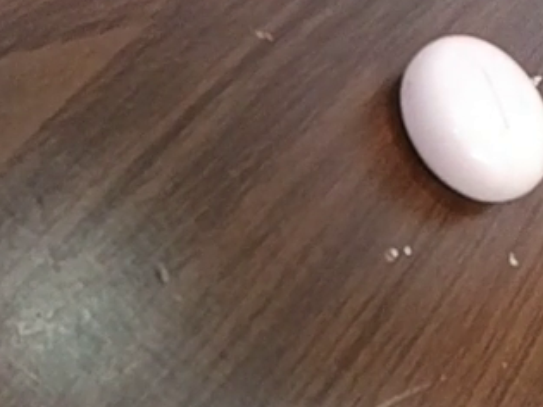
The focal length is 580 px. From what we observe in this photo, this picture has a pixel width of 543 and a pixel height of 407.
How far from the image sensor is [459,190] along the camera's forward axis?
15.0cm

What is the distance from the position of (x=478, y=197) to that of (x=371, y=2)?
0.227ft

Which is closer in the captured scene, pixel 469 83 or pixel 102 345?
pixel 102 345

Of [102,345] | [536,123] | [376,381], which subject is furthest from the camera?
[536,123]

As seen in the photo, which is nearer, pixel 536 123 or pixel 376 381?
pixel 376 381

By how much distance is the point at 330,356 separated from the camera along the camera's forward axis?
12.4cm

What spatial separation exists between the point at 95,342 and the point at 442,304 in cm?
8.5

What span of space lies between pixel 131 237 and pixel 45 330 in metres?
0.026

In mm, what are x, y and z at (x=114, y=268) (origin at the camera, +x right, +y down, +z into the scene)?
(-31, 12, 113)

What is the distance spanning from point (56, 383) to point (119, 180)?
0.044 meters

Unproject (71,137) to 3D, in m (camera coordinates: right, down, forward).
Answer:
(-0.043, -0.015, 0.119)

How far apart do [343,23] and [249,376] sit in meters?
0.104

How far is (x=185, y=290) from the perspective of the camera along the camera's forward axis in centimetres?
11.7

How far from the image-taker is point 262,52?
148mm

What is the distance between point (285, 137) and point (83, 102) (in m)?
0.048

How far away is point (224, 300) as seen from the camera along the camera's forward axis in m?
0.120

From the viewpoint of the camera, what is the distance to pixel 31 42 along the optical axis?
124 mm

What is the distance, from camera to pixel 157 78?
0.133 m

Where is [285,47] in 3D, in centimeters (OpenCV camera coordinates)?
(0.4, -4.2, 15.1)

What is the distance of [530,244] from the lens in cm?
16.3

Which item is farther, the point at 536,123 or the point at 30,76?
the point at 536,123

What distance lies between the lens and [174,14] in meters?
0.141

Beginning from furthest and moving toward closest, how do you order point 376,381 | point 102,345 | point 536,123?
point 536,123, point 376,381, point 102,345
